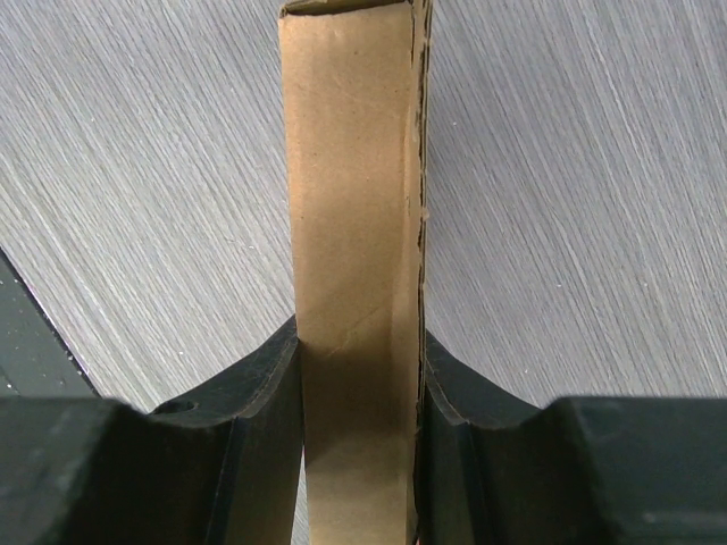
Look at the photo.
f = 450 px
- Of point (107, 344) and point (278, 496), which lies nearer to the camera?
Options: point (107, 344) | point (278, 496)
- point (278, 496)
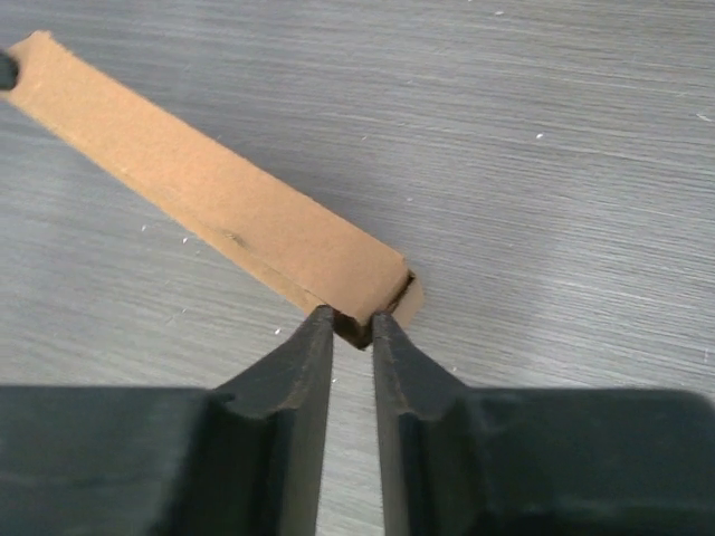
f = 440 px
- Of point (394, 356) and the box at (223, 212), which lies nearer to the camera?
Options: the box at (223, 212) | point (394, 356)
- point (394, 356)
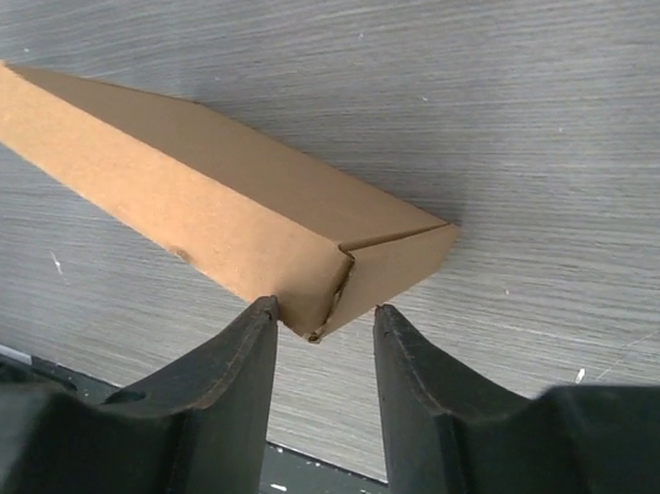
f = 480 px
- Of the counter at (526, 109) and point (193, 492), which lies nearer to the camera?
Options: the counter at (526, 109) | point (193, 492)
- point (193, 492)
